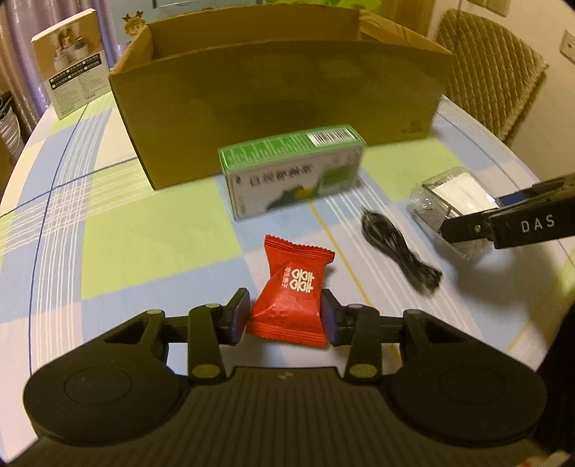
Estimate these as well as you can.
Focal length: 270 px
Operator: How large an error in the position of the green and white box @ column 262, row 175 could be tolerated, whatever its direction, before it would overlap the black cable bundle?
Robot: 3.0 cm
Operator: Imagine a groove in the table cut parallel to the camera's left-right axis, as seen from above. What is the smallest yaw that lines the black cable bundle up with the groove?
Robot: 57°
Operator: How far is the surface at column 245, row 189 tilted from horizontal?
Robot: 88°
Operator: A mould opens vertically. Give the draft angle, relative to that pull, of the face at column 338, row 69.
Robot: 3°
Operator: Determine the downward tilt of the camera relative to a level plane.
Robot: 55°
